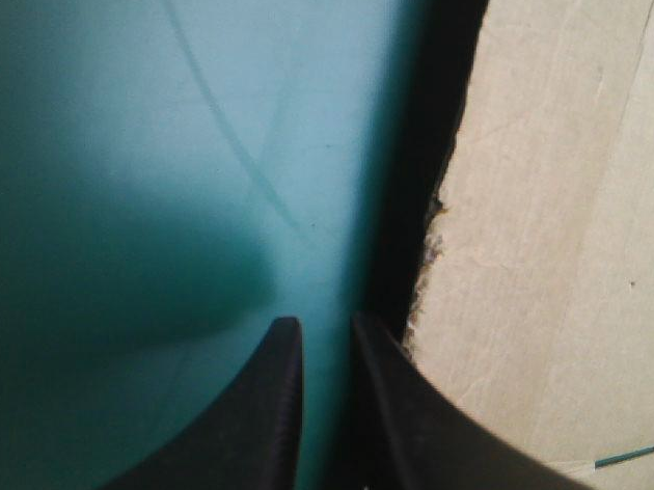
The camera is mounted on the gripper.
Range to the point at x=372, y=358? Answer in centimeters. 9.5 centimeters.
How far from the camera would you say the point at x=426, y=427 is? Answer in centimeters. 7.4 centimeters.
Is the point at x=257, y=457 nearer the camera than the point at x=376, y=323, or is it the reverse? The point at x=257, y=457.
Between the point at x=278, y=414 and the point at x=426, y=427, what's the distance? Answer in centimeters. 2.2 centimeters.
